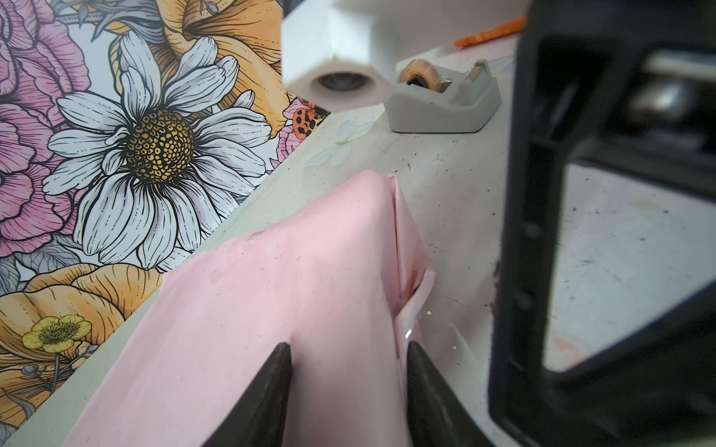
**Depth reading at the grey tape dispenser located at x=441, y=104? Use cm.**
25.0 cm

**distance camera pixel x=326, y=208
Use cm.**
13.6 cm

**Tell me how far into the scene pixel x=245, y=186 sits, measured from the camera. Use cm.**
46.5 cm

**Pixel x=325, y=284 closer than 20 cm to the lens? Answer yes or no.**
yes

